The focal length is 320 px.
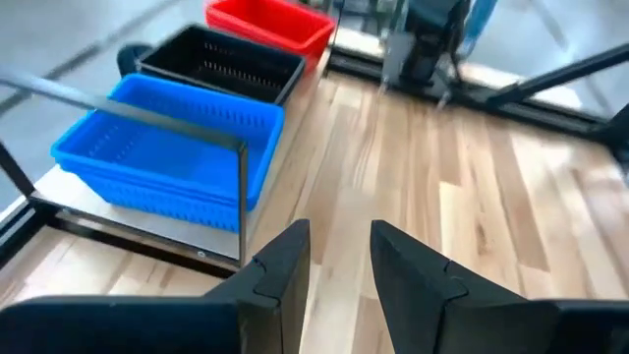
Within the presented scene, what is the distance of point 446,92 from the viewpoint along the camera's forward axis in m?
0.560

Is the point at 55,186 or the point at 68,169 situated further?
the point at 55,186

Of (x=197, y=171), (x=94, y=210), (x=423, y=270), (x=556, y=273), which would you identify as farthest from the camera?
(x=556, y=273)

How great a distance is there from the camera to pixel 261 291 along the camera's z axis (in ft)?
0.196

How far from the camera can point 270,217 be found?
0.366 m

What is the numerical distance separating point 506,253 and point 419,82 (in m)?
0.325

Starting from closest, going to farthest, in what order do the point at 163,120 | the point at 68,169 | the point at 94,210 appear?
1. the point at 163,120
2. the point at 68,169
3. the point at 94,210

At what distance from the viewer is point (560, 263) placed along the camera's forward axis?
39.2 centimetres

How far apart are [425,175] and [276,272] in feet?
1.374

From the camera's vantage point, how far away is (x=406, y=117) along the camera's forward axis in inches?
21.14

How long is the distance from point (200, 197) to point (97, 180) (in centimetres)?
8.7

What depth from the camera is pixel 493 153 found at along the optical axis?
1.676ft

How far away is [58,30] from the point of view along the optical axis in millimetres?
2128

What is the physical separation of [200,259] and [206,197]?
104 mm

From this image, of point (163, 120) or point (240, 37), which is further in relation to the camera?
point (240, 37)

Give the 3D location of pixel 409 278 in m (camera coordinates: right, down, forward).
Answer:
(0.021, 0.023, 0.074)

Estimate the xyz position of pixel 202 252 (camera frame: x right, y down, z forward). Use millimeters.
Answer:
(-102, 65, 284)

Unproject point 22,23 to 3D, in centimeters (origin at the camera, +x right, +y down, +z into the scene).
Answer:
(-197.4, -105.0, 211.6)

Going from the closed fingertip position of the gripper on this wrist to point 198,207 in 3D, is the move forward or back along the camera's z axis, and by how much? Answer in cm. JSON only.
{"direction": "forward", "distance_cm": 15.5}

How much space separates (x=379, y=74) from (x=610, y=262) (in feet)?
1.433

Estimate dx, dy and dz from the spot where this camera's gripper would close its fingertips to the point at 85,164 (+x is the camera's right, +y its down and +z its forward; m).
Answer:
(-0.186, -0.031, 0.130)

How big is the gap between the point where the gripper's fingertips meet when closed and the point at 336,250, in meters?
0.251

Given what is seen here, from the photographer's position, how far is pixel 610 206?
0.475 meters

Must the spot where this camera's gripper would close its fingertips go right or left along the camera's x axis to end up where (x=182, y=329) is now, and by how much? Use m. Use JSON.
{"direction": "left", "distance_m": 0.025}

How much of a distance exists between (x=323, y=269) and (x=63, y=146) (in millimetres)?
255

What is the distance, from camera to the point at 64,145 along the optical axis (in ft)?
0.806
